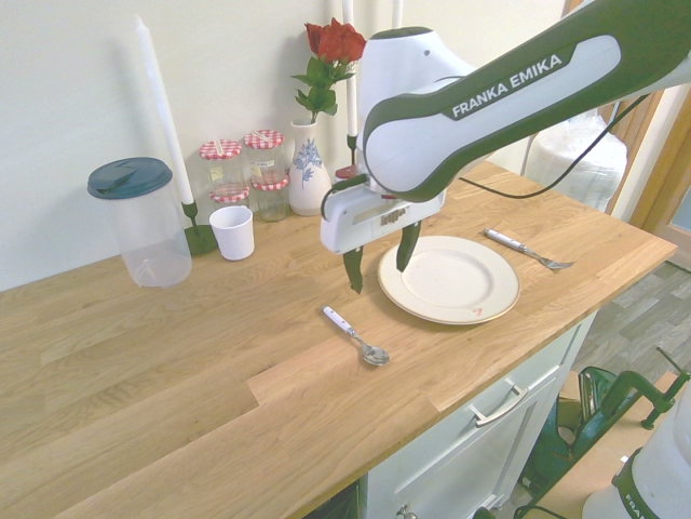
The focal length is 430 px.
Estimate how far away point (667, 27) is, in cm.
25.0
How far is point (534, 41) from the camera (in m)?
0.290
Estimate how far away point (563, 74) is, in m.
0.286
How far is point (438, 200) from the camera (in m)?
0.617
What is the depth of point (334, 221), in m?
0.522
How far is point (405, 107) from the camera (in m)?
0.360
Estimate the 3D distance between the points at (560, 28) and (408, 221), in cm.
34.2
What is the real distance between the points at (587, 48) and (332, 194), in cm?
30.3
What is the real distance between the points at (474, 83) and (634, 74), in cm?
10.0
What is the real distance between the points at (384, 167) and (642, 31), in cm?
20.0
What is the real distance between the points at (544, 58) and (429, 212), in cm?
33.9
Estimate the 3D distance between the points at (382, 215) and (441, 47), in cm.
21.1
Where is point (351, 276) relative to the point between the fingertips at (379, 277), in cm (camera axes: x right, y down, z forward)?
-4.4, -0.3, -3.2
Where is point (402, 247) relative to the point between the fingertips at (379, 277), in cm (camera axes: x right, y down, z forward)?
3.4, -4.7, -0.8
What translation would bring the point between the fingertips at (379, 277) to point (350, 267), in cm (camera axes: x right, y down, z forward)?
-4.6, -1.6, -4.6
